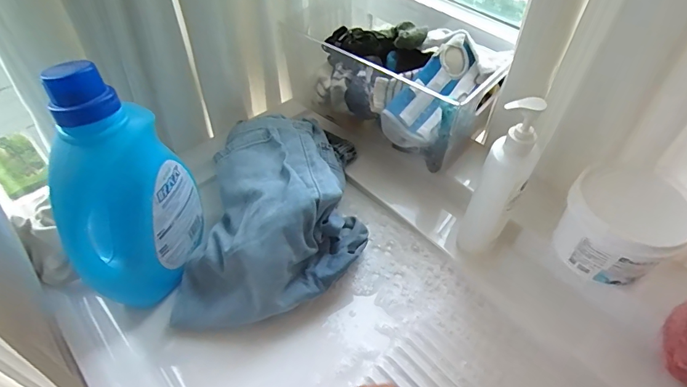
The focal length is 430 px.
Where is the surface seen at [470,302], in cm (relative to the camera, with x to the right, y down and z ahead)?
(16.9, 14.5, 57.2)

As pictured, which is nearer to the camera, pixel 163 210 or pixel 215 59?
pixel 163 210

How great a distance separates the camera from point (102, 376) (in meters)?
0.643

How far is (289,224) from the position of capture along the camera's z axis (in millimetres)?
505

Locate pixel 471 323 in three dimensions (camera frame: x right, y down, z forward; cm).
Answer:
(16.3, 16.6, 55.0)

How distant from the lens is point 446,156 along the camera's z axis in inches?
24.31

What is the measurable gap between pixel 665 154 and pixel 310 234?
0.424m

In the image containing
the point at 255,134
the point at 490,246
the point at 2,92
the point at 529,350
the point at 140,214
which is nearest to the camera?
the point at 140,214

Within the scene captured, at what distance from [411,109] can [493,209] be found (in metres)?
0.204

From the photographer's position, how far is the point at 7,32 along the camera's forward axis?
488 millimetres

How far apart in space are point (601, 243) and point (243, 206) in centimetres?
43.8

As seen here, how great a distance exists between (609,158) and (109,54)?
0.638 metres

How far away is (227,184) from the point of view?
0.615 m

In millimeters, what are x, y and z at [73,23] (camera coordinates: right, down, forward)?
(-315, -199, 502)

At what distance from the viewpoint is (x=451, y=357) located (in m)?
0.516

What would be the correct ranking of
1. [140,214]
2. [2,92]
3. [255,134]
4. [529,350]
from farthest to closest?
[2,92], [255,134], [529,350], [140,214]

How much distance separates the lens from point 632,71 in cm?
47.1

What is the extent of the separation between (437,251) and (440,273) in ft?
0.112

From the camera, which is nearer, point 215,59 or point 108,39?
point 108,39

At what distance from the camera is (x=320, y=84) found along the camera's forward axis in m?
0.740

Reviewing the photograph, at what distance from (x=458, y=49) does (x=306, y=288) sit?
43.4cm

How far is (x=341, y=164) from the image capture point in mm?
694

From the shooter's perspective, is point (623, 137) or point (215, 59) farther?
point (215, 59)
